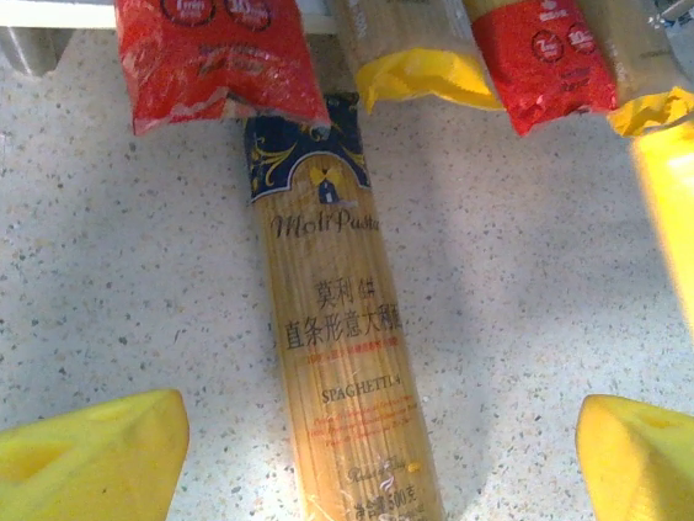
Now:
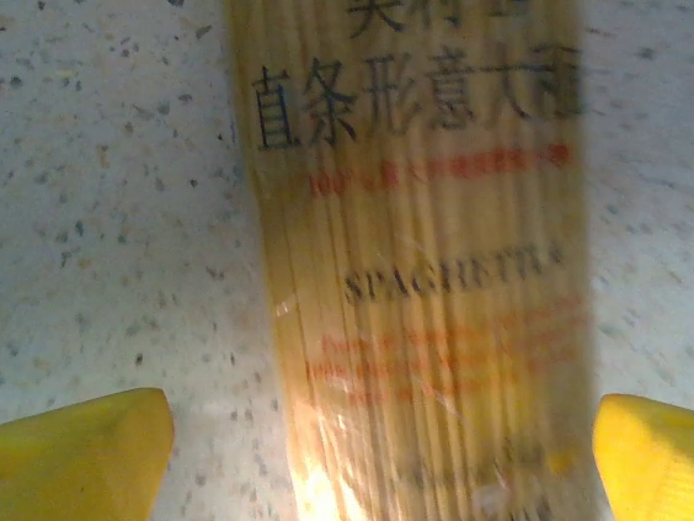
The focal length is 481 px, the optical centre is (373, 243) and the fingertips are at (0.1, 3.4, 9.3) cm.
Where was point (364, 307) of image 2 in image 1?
[329, 404]
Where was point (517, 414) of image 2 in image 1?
[392, 445]
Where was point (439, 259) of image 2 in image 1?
[355, 382]
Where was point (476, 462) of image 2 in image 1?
[379, 468]
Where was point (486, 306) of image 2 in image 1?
[374, 399]
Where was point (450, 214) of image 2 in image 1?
[357, 366]
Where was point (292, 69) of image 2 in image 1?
[300, 320]
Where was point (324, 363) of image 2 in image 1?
[315, 430]
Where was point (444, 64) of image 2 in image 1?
[349, 315]
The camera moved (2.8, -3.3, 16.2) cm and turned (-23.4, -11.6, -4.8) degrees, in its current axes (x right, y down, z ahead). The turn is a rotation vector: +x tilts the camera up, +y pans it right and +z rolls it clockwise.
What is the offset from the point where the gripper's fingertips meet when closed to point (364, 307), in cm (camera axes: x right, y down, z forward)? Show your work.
Match in image 1: (329, 404)
Lens distortion: small
With the camera's turn undone = (329, 404) rotated by (23.4, 11.6, 4.8) degrees = (423, 201)
Shift in y = 201 - 307 = -106 px
Pixels from centre = 201 - 243 = -42 px
Depth = (focal length × move down - pixels from centre × move ahead) / shift = (481 × (-3.3) - (-42) × 16.2) / (-106) = (-1587.3 - (-680.4)) / (-106) = -906.9 / (-106) = 8.6 cm
Right of the camera = (x - centre x) × depth / focal length = (364 - 373) × 8.6 / 481 = -0.2 cm
Down from the camera = (y - centre y) × depth / focal length = (307 - 243) × 8.6 / 481 = 1.1 cm
From the fingertips = (right, down, depth) - fingertips = (-0.2, 1.1, 8.6) - (0.1, 3.4, 9.3) = (-0.3, -2.3, -0.7) cm
Would closing now pinch that exact spot? no
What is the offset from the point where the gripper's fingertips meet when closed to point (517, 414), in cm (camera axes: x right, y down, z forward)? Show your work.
Match in image 1: (392, 445)
Lens distortion: small
With the camera's turn undone = (392, 445) rotated by (23.4, 11.6, 4.8) degrees = (479, 244)
Shift in y = 244 - 414 = -170 px
Pixels from centre = 244 - 243 = 1 px
Depth = (focal length × move down - pixels from centre × move ahead) / shift = (481 × (-3.3) - 1 × 16.2) / (-170) = (-1587.3 - 16.2) / (-170) = -1603.5 / (-170) = 9.4 cm
Right of the camera = (x - centre x) × depth / focal length = (517 - 373) × 9.4 / 481 = 2.8 cm
Down from the camera = (y - centre y) × depth / focal length = (414 - 243) × 9.4 / 481 = 3.3 cm
From the fingertips = (right, down, depth) - fingertips = (2.8, 3.3, 9.4) - (0.1, 3.4, 9.3) = (2.7, -0.1, 0.1) cm
Would closing now pinch that exact spot? maybe
